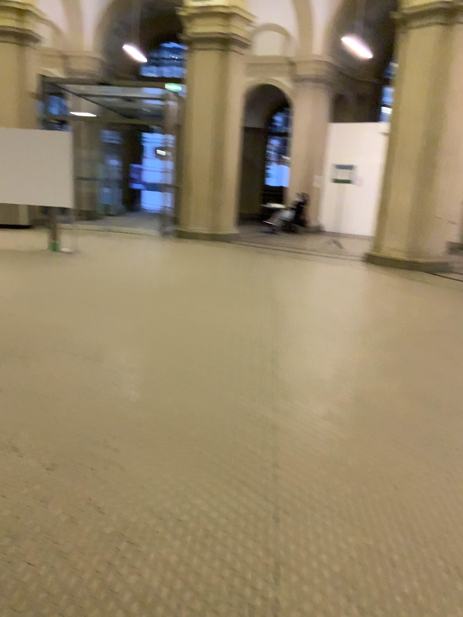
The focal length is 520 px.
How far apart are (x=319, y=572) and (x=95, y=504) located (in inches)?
36.6

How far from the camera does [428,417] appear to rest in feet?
10.4

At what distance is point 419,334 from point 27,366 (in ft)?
11.3

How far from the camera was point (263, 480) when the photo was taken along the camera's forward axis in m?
2.40

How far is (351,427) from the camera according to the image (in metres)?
2.98

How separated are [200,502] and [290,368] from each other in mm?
1800

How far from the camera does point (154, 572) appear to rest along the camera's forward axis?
1.81 metres

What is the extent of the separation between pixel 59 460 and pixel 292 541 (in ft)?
3.80

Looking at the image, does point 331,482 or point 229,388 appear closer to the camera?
point 331,482

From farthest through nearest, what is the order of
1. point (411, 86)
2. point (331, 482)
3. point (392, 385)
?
1. point (392, 385)
2. point (411, 86)
3. point (331, 482)

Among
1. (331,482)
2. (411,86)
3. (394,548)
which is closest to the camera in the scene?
(394,548)

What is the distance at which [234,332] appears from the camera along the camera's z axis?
4.69 m

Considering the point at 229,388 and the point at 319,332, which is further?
the point at 319,332

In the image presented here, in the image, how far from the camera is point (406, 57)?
10.1 feet

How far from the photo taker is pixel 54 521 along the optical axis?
203 centimetres

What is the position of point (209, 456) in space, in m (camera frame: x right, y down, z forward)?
(-0.11, 0.73, 2.58)

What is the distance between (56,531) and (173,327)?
9.29 feet

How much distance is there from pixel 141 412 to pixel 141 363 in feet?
2.67

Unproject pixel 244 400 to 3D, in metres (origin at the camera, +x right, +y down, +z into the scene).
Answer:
(0.08, 0.58, 3.27)

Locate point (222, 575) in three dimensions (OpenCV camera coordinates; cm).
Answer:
(-3, 93, 181)

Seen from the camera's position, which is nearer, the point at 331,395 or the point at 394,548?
the point at 394,548

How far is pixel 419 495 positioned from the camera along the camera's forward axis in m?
2.36

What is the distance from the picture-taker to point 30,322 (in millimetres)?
4531
